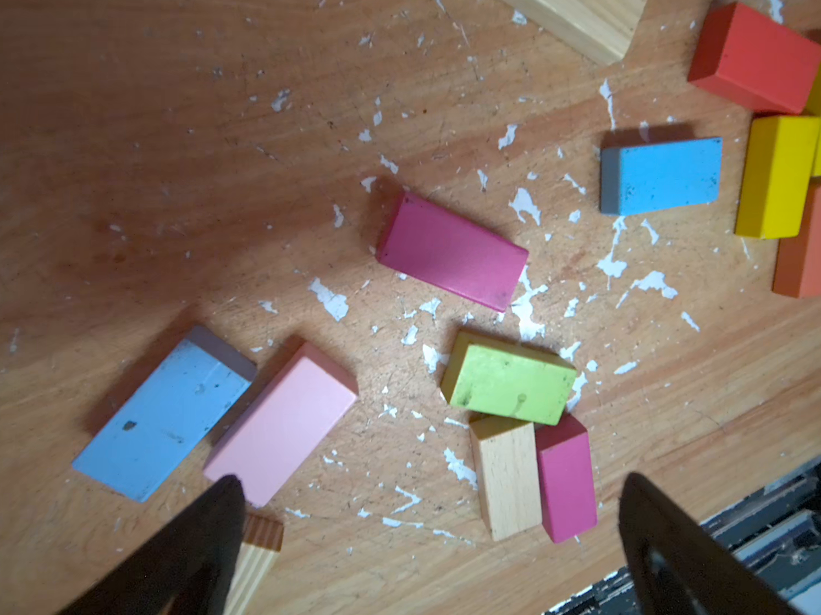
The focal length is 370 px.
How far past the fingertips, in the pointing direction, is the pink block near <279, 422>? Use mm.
46 millimeters
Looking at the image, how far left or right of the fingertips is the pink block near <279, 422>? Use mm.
left: 60 millimeters
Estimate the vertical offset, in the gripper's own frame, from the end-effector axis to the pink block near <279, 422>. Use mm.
down: 25 millimeters
